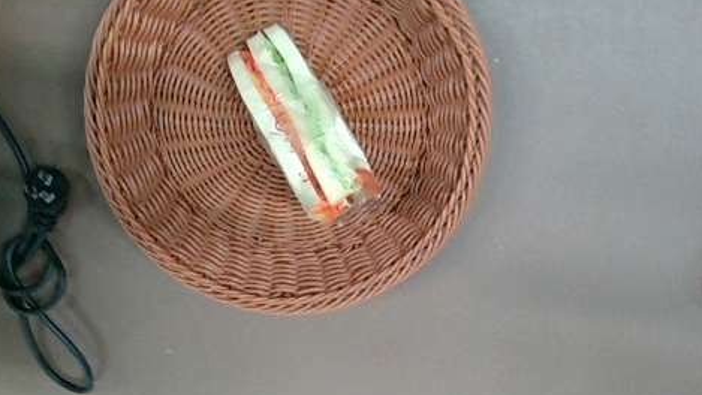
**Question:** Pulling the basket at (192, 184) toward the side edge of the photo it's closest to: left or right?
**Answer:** Left

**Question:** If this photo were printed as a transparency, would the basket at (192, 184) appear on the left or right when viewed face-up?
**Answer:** Left

